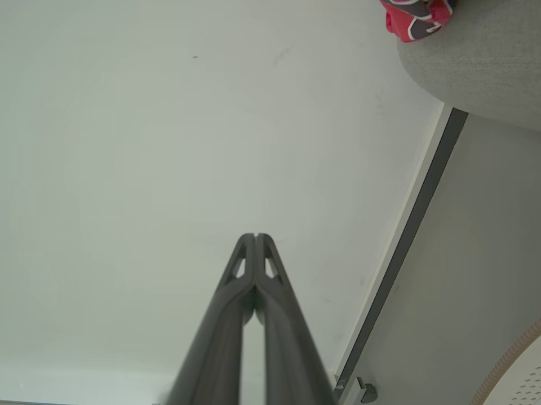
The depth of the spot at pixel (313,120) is 60.2 centimetres.
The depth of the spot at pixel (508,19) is 18.8 centimetres.
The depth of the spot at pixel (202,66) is 53.8 centimetres.
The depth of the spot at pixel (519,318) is 46.2 centimetres.
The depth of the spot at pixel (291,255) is 74.5 centimetres.
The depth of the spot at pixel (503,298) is 50.0 centimetres.
